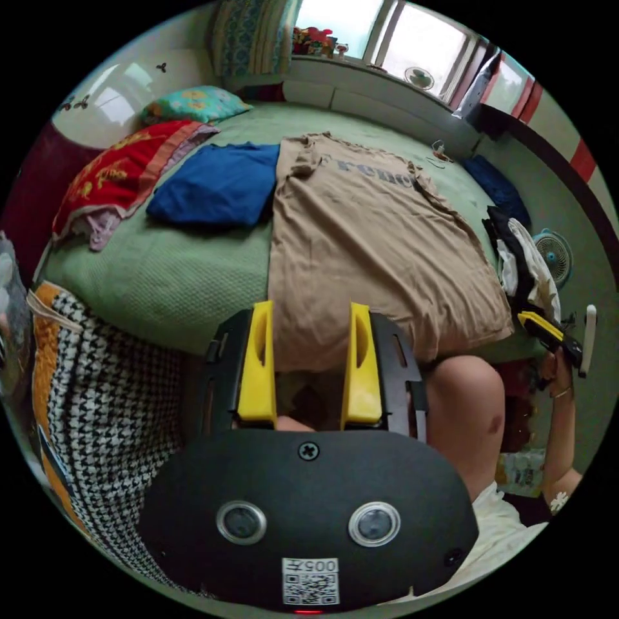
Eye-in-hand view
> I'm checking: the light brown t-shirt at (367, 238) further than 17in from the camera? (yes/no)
No.
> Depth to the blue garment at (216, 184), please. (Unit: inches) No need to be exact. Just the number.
10
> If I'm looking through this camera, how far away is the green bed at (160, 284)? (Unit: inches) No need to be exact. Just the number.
8
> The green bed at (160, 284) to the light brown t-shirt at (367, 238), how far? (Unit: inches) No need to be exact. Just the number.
14
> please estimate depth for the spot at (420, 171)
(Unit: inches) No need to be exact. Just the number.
18
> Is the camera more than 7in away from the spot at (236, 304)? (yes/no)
Yes.
